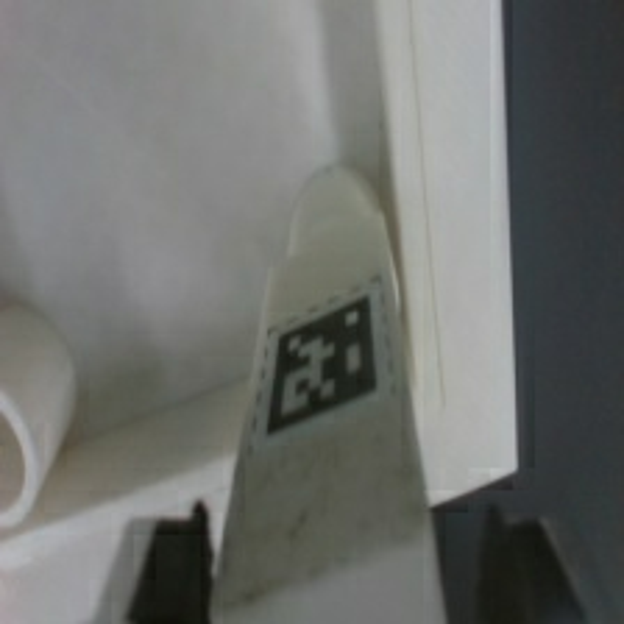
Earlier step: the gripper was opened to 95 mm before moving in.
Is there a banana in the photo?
No, there is no banana in the photo.
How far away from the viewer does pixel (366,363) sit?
7.9 cm
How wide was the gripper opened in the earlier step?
95 mm
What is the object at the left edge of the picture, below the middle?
It is a white, round, hollow object like a cup or a piece of pipe, lying on its side.
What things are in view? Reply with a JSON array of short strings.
["white cylindrical hollow object", "pale finger-like piece with a rounded tip", "black-and-white square marker", "white box-like surface with raised edges", "dark grey background"]
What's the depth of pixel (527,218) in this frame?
14.6 cm
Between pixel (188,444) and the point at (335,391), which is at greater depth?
pixel (188,444)
